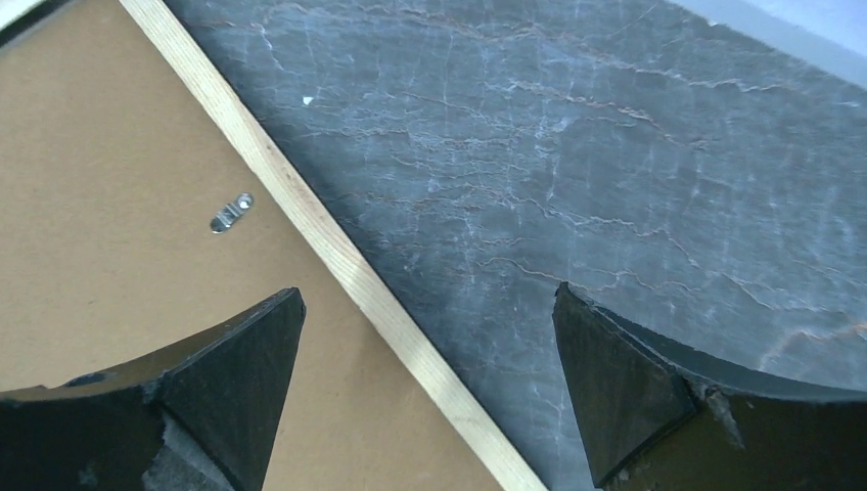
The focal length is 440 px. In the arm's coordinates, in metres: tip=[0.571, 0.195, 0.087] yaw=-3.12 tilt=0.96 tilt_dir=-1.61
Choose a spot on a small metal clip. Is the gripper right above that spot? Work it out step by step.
Small metal clip: at (236, 209)
Going straight down, the gripper lands at: (415, 291)
Offset right in the image: about -0.085 m
Offset up in the image: about 0.039 m
Image right, in the arm's axes = (cos(yaw), sin(yaw)) = (cos(-3.12), sin(-3.12)) = (-1.000, -0.022)
Image up, in the arm's axes = (-sin(yaw), cos(yaw)) = (0.022, -1.000)
Move = offset right * image right + offset up * image up = -0.085 * (-1.000, -0.022) + 0.039 * (0.022, -1.000) = (0.086, -0.037) m
Target = tip + move = (0.571, 0.195) + (0.086, -0.037) = (0.657, 0.158) m
Length of the move = sqrt(0.086^2 + (-0.037)^2) = 0.094 m
Lined up (within 0.02 m)? 0.094 >= 0.02, so no
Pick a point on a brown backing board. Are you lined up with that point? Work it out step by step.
Brown backing board: at (125, 169)
Going straight down, the gripper lands at: (415, 291)
Offset right in the image: about -0.139 m
Offset up in the image: about 0.057 m
Image right, in the arm's axes = (cos(yaw), sin(yaw)) = (cos(-3.12), sin(-3.12)) = (-1.000, -0.022)
Image up, in the arm's axes = (-sin(yaw), cos(yaw)) = (0.022, -1.000)
Move = offset right * image right + offset up * image up = -0.139 * (-1.000, -0.022) + 0.057 * (0.022, -1.000) = (0.140, -0.054) m
Target = tip + move = (0.571, 0.195) + (0.140, -0.054) = (0.711, 0.141) m
Length of the move = sqrt(0.140^2 + (-0.054)^2) = 0.150 m
Lined up (within 0.02 m)? 0.150 >= 0.02, so no
